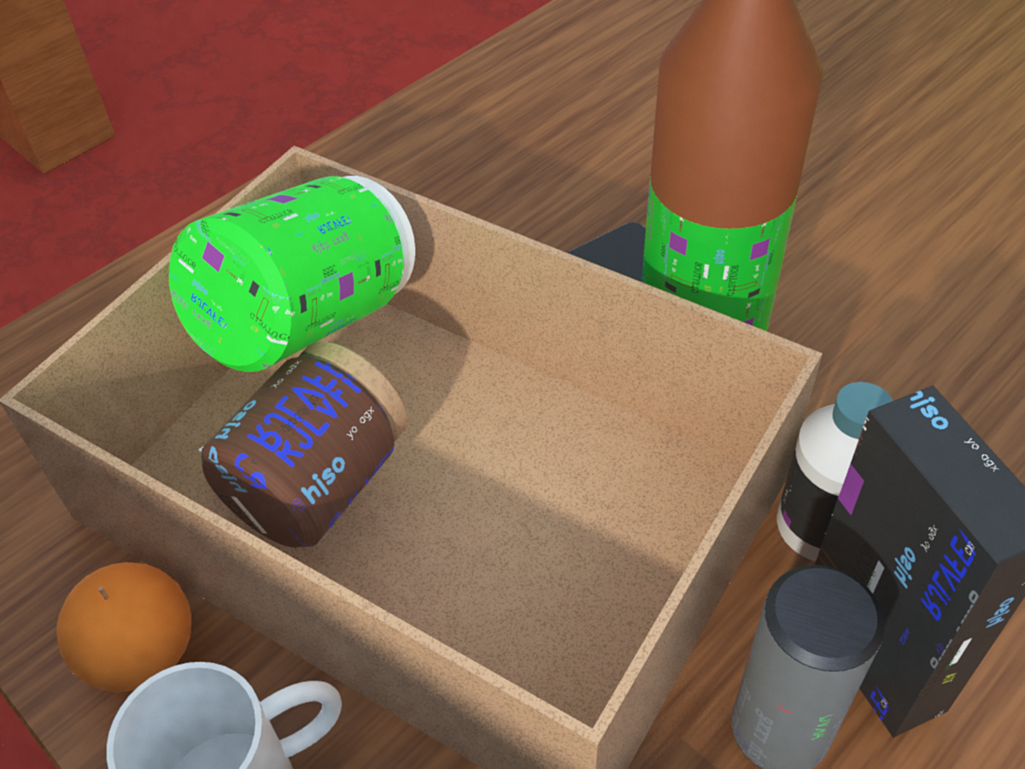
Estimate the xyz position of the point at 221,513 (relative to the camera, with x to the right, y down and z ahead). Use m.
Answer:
(-0.185, 0.082, 0.689)

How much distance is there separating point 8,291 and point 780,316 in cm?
150.9

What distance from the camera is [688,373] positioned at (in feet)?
2.198

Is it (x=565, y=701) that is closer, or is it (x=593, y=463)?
(x=565, y=701)

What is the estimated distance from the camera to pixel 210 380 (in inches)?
29.67

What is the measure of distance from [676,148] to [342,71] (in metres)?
1.781

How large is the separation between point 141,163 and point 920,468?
1.882 m

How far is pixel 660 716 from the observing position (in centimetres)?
59.6

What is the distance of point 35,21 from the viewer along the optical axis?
188.2 cm

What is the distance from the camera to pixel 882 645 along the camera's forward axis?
22.02 inches

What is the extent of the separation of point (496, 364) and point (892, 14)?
1.882ft

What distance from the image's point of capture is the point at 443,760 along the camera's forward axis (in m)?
0.584

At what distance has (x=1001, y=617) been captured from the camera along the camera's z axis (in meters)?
0.501

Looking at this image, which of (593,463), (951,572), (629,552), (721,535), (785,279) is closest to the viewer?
(951,572)

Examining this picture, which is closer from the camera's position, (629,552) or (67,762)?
(67,762)

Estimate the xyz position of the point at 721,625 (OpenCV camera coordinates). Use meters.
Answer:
(0.122, 0.141, 0.630)

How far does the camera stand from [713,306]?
669 mm
